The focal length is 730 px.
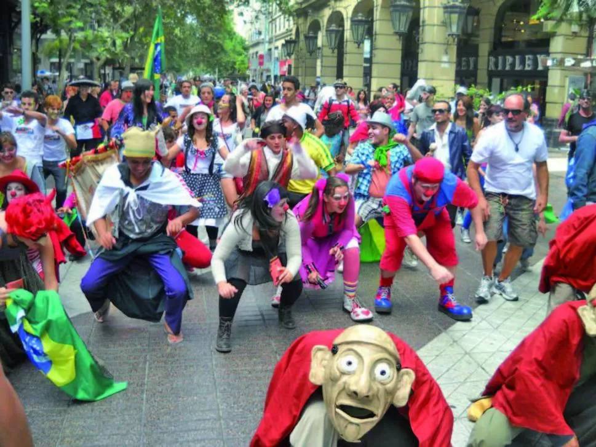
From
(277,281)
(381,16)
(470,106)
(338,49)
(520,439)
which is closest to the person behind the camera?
(520,439)

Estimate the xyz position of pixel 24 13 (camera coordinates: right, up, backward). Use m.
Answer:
(-4.51, 3.45, -11.96)

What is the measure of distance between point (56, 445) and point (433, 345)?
9.60 ft

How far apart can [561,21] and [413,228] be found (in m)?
4.36

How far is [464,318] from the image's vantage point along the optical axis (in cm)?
626

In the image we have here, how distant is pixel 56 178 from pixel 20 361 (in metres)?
4.99

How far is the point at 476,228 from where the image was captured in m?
6.27

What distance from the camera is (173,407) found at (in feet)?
15.0

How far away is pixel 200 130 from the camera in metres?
7.91

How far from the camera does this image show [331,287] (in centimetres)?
741

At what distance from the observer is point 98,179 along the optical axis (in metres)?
7.52

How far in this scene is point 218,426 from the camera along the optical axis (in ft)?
14.3

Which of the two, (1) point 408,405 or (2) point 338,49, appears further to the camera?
(2) point 338,49

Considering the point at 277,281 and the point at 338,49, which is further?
the point at 338,49

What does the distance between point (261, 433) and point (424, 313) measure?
372 cm

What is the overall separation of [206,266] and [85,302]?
45.8 inches

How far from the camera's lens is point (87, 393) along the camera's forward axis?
4594mm

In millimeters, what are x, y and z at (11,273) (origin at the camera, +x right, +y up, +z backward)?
(-1949, -339, -4942)

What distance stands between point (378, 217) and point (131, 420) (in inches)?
164

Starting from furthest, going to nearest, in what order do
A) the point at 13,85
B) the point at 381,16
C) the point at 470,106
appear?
1. the point at 381,16
2. the point at 13,85
3. the point at 470,106

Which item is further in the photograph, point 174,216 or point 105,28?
point 105,28

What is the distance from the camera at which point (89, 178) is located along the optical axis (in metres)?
7.51

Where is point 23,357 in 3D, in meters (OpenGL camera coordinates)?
(-1.99, -0.97, -5.27)
